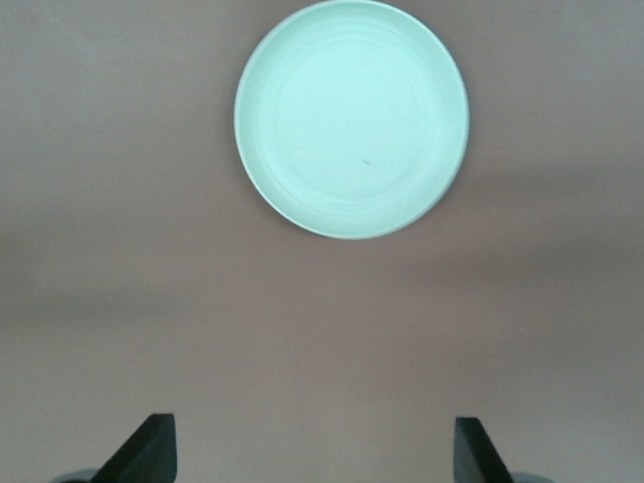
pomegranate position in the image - not in view
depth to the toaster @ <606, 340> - not in the image
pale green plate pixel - <353, 119>
